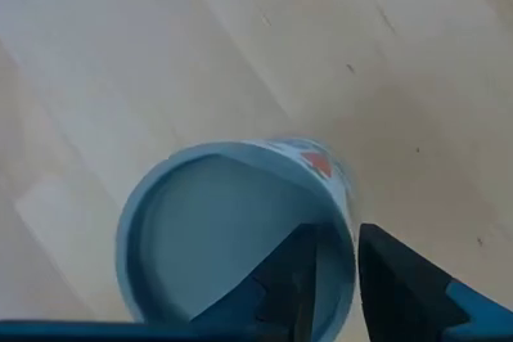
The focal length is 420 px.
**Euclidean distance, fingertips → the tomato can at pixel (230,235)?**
30 millimeters

